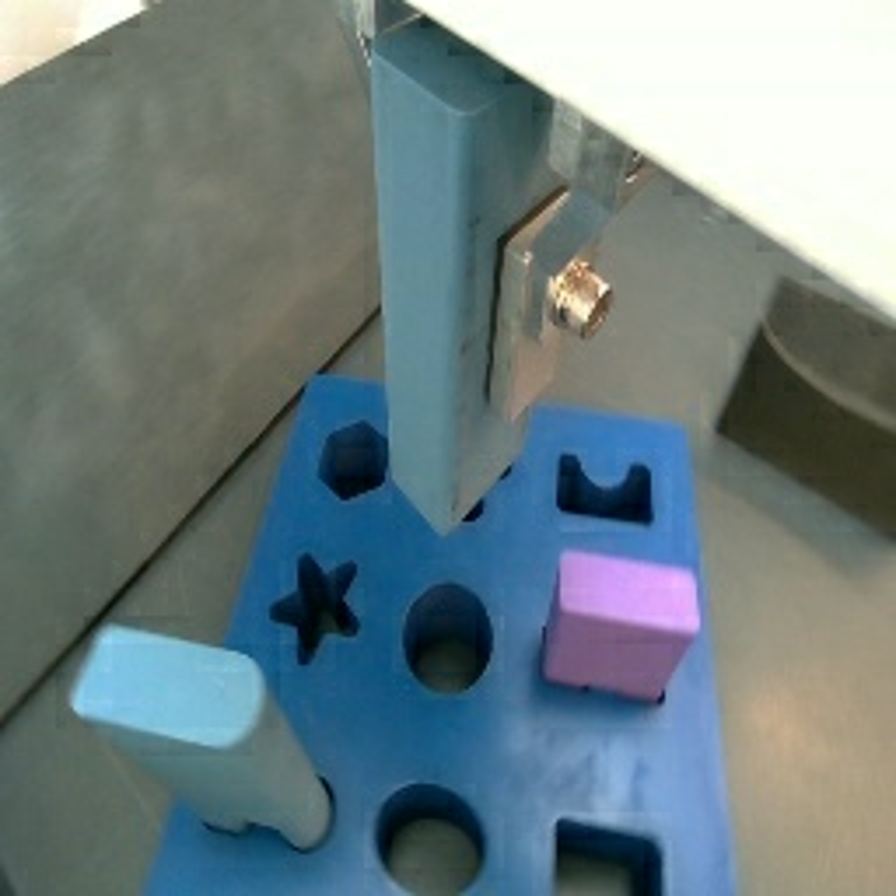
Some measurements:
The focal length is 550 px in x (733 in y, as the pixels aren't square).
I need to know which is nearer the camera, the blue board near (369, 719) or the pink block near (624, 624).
pink block
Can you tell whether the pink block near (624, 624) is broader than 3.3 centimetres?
Yep.
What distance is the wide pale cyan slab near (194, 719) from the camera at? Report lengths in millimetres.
144
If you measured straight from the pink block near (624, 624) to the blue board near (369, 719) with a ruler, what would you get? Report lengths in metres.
0.114
